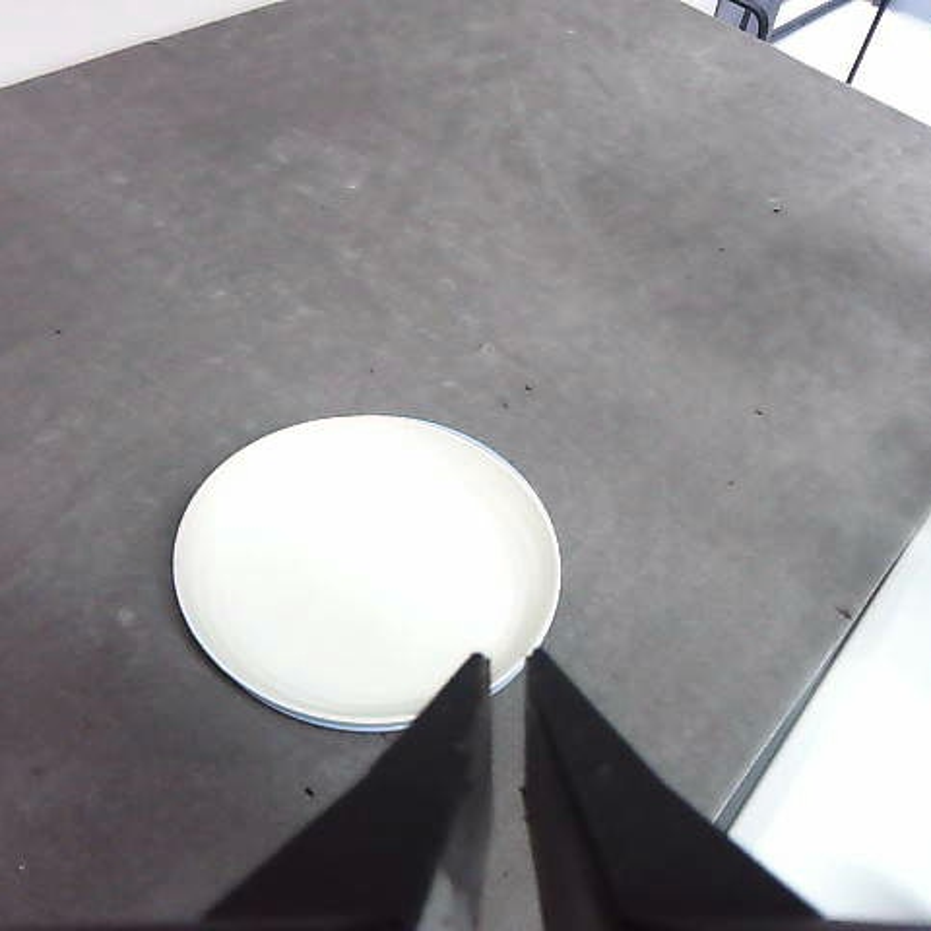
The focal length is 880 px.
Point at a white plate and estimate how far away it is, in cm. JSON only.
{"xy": [359, 553], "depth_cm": 50.0}
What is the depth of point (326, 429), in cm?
54.1
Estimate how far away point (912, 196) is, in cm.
84.3
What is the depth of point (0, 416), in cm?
53.2
